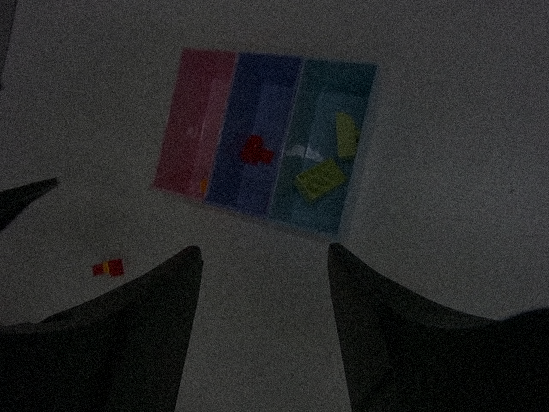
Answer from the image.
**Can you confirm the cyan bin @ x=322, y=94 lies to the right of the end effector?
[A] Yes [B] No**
[A]

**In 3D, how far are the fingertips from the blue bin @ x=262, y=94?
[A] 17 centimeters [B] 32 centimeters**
[B]

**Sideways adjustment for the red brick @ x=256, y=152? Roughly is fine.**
2 centimeters to the left

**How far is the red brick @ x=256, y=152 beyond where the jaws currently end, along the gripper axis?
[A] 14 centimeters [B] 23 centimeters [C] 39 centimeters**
[B]

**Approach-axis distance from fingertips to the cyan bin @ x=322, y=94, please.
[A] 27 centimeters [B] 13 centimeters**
[A]

